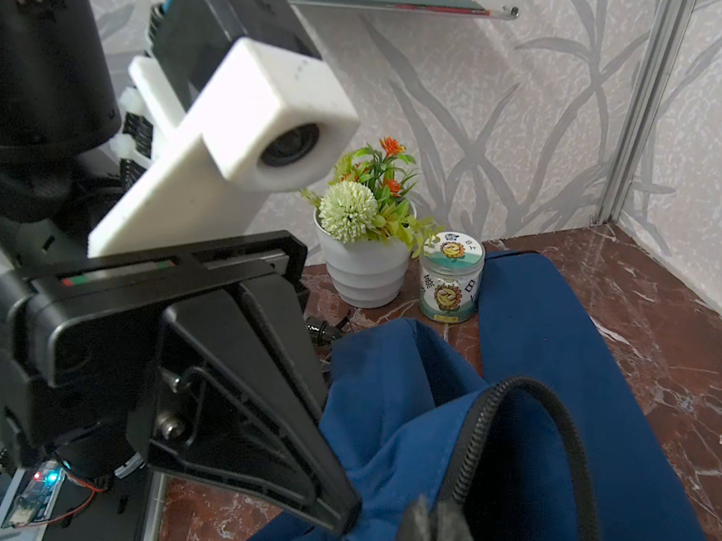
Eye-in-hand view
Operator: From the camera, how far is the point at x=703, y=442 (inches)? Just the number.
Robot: 15.3
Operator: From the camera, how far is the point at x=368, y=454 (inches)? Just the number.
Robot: 5.2
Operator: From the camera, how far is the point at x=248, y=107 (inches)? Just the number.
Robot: 4.1
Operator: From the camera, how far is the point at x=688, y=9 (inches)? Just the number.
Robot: 22.0
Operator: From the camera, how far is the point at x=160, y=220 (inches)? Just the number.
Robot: 5.6
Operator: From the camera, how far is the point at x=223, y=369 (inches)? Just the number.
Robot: 5.2
